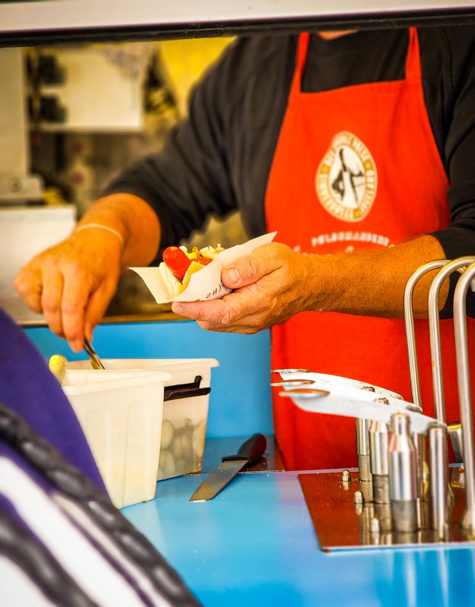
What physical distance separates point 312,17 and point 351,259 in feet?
1.50

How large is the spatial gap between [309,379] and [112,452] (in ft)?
1.04

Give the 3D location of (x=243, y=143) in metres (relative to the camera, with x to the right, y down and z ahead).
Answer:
(0.02, -0.47, 2.04)

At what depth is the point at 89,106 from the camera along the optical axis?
12.8 feet

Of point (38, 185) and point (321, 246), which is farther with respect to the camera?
point (38, 185)

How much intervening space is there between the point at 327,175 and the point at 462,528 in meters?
1.14

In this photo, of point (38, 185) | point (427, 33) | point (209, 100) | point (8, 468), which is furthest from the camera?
point (38, 185)

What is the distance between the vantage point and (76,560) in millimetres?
384

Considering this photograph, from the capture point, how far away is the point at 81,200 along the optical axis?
4035 mm

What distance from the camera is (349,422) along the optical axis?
168 cm

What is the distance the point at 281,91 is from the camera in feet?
6.32

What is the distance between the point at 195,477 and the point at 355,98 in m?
1.09

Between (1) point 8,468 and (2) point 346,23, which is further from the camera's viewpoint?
(2) point 346,23

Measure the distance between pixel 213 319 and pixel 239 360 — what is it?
2.14 feet

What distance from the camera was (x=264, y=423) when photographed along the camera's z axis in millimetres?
1807

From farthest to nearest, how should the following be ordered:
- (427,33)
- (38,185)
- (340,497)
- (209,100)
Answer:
(38,185)
(209,100)
(427,33)
(340,497)

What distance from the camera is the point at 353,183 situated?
1773 millimetres

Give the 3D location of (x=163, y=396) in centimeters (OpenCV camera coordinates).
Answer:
(-12, 15, 115)

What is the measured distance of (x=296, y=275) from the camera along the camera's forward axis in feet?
3.97

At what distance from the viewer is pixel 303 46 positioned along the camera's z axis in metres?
1.91

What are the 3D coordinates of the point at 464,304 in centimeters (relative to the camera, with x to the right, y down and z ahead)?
(27, 0, 83)

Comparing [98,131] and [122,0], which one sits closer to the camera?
[122,0]

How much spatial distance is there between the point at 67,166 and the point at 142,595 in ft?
12.8
